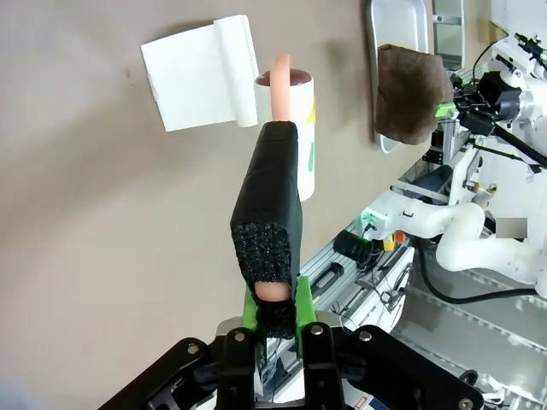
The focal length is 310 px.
[request] Distance of the surface at <496, 208> from the lens?
[reply] 307.2 centimetres.
[request] Which is farther away in this picture, the white towel at <201, 76> or the roller at <295, 128>?
[reply] The white towel.
[request] Distance of the surface at <244, 203> from the lens?
[reply] 11.3 centimetres.
